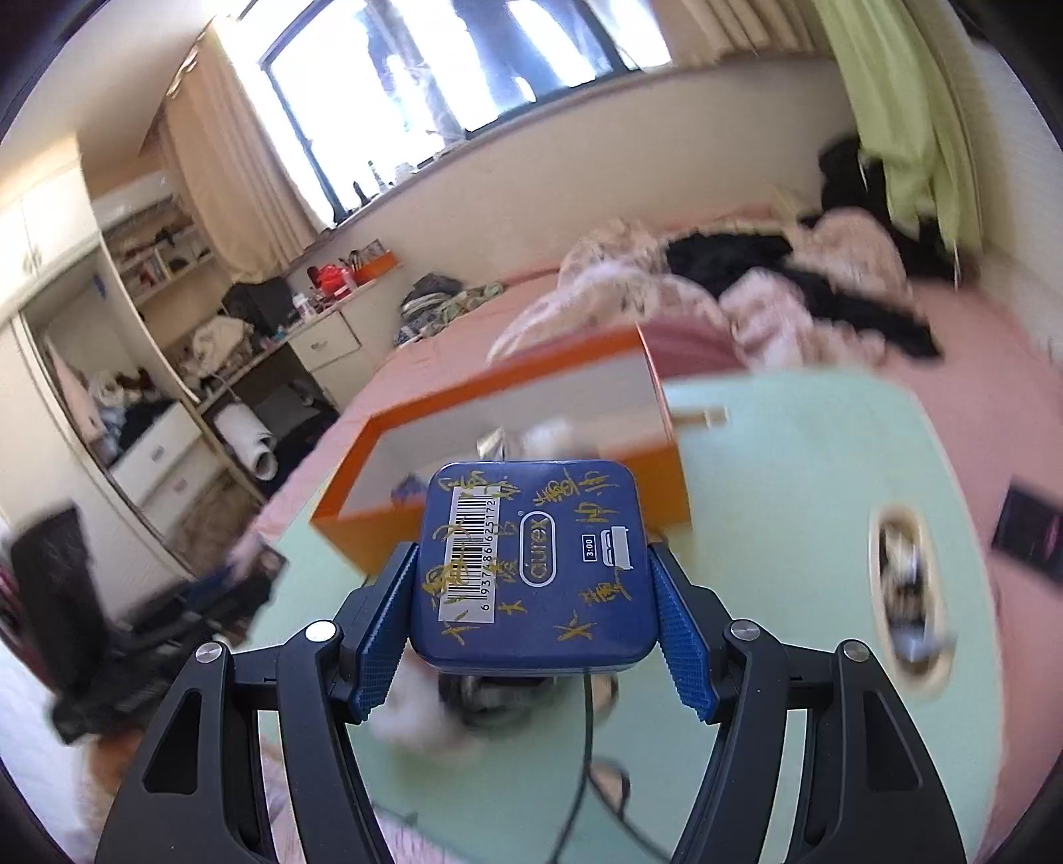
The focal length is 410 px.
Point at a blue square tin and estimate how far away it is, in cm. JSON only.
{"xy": [532, 572], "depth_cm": 9.9}
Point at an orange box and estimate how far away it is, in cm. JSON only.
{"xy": [662, 488], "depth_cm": 19.6}
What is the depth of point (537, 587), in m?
0.10
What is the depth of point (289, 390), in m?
1.70
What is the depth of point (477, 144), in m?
1.09
